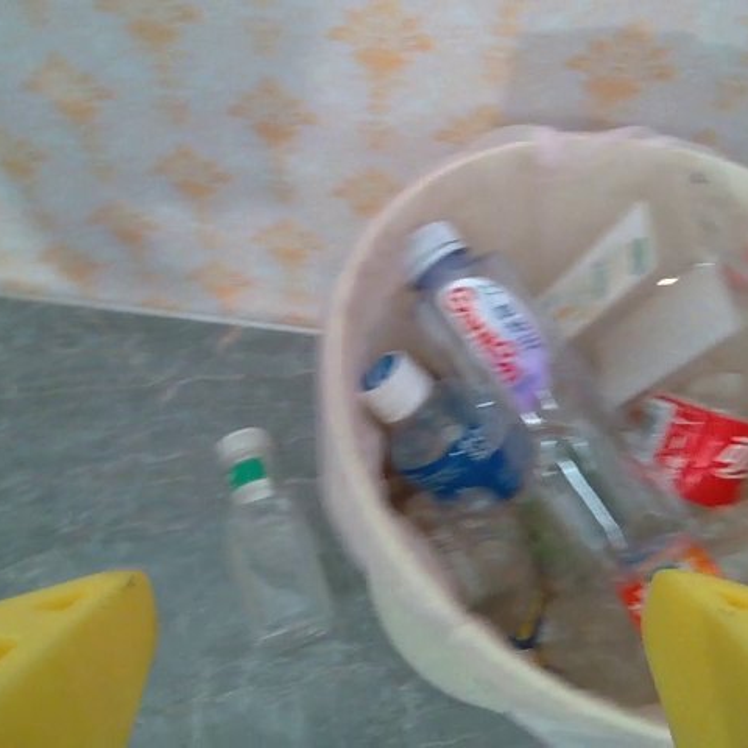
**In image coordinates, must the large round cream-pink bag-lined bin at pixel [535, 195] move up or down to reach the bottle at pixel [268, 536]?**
down

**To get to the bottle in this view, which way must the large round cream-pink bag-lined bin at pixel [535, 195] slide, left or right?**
left

